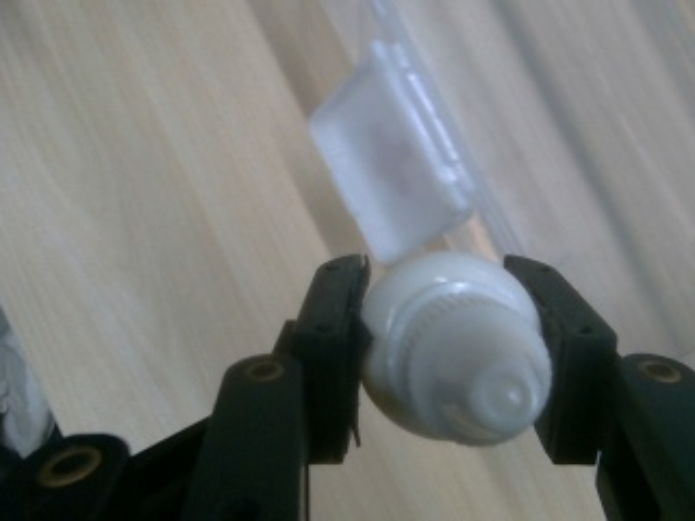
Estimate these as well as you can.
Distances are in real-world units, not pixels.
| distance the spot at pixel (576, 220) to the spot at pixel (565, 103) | 6.5 centimeters |
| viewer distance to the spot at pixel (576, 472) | 24.6 centimeters |
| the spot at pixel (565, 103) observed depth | 25.1 centimeters |
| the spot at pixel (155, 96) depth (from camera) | 25.3 centimeters |
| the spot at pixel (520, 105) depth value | 25.1 centimeters |
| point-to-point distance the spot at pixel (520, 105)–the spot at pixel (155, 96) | 19.4 centimeters |
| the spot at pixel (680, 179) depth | 24.9 centimeters |
